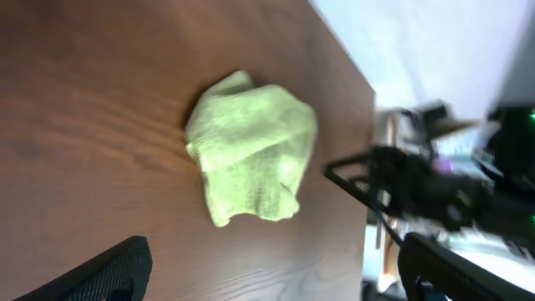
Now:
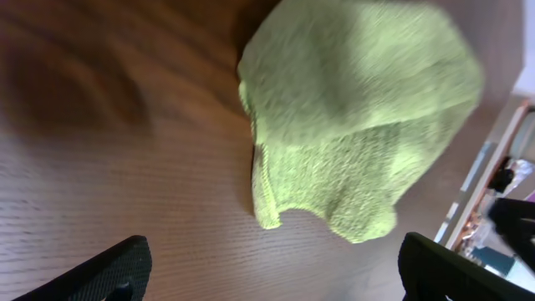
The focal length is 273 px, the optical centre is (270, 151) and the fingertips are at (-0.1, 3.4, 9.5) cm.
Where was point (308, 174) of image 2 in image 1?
[238, 189]
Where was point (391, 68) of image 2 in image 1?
[259, 120]
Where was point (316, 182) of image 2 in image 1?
[244, 193]
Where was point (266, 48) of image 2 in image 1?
[197, 125]
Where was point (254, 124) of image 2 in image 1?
[199, 162]
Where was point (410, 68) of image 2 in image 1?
[271, 117]
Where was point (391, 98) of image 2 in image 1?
[263, 133]
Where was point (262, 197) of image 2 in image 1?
[214, 206]
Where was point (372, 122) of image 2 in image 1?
[258, 147]
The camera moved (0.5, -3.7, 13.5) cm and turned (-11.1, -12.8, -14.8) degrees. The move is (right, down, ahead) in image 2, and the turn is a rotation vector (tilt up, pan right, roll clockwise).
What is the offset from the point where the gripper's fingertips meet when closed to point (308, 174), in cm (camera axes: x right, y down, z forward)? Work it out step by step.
Same point in image 1: (238, 189)
Lens distortion: small
Corrected for the turn = (238, 189) rotated by (11.1, 12.8, 14.8) degrees = (297, 135)
Shift in y = 135 - 174 = -39 px
Pixels from centre = 135 - 151 = -16 px
Depth = (focal length * move down - pixels from centre * move ahead) / shift = (273 * (-3.7) - (-16) * 13.5) / (-39) = (-1010.1 - (-216)) / (-39) = -794.1 / (-39) = 20.4 cm
Right of the camera = (x - centre x) * depth / focal length = (308 - 270) * 20.4 / 273 = 2.8 cm
Down from the camera = (y - centre y) * depth / focal length = (174 - 151) * 20.4 / 273 = 1.7 cm
Offset = (right, down, depth) - fingertips = (2.8, 1.7, 20.4) - (-0.1, 3.4, 9.5) = (2.9, -1.7, 10.9) cm
If I closed now, would that point be between the fingertips? no
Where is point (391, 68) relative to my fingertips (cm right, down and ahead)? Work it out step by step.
Same point in image 1: (259, 120)
Lens distortion: small
Corrected for the turn = (259, 120) rotated by (11.1, 12.8, 14.8) degrees = (337, 70)
Shift in x = 337 - 391 = -54 px
Pixels from centre = 337 - 270 = 67 px
Depth = (focal length * move right - pixels from centre * move ahead) / shift = (273 * 0.5 - 67 * 13.5) / (-54) = (136.5 - 904.5) / (-54) = -768 / (-54) = 14.2 cm
Right of the camera = (x - centre x) * depth / focal length = (391 - 270) * 14.2 / 273 = 6.3 cm
Down from the camera = (y - centre y) * depth / focal length = (68 - 151) * 14.2 / 273 = -4.3 cm
Offset = (right, down, depth) - fingertips = (6.3, -4.3, 14.2) - (-0.1, 3.4, 9.5) = (6.4, -7.7, 4.7) cm
If I closed now, would that point be between the fingertips? no
